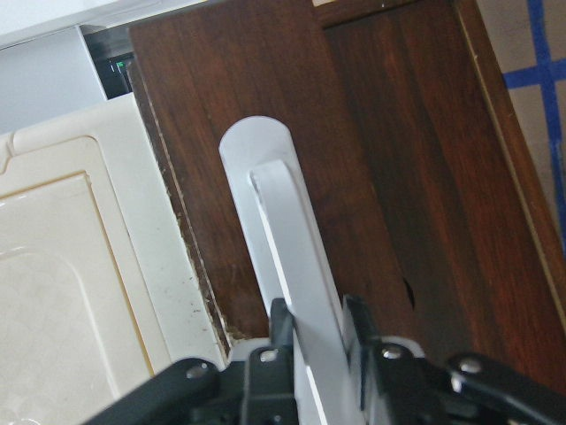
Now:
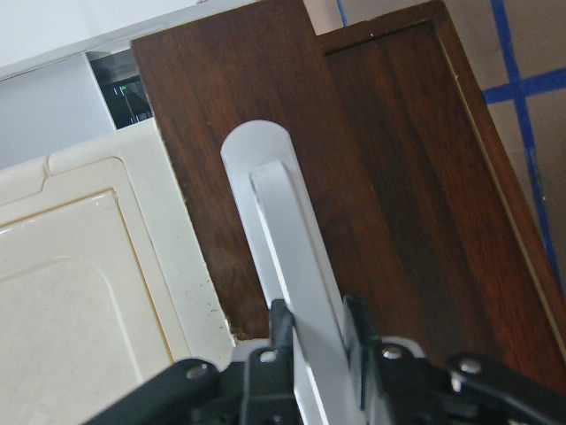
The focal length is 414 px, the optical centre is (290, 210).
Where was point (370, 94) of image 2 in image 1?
[378, 73]
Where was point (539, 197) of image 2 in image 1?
[562, 195]
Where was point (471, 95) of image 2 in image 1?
[491, 78]
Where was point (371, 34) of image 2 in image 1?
[383, 4]
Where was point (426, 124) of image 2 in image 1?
[440, 109]
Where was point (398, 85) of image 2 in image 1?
[410, 64]
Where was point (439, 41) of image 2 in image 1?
[458, 15]
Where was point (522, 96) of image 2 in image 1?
[551, 80]
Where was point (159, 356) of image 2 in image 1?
[135, 360]
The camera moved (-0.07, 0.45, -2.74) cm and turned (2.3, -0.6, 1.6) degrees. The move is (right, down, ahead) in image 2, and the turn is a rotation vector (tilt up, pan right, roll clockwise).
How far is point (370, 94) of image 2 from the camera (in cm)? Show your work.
Match in image 1: (378, 73)
Lens distortion: small
Corrected for the turn = (378, 73) rotated by (-2.3, 0.6, -1.6) degrees = (378, 88)
Parallax in x = 378 − 370 = 8 px, too small to triangulate
Depth by eye ≈ 27.1 cm
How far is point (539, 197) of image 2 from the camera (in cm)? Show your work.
Match in image 1: (562, 195)
Lens distortion: small
Corrected for the turn = (562, 195) rotated by (-2.3, 0.6, -1.6) degrees = (568, 204)
Parallax in x = 568 − 539 = 29 px
Pixels from centre = 568 − 290 = 278 px
Depth = (focal length × move right − pixels from centre × move ahead) ÷ parallax = (414 × (-0.07) − 278 × (-2.74)) ÷ 29 = (-28.98 − (-761.72)) ÷ 29 = 732.74 ÷ 29 = 25.3 cm
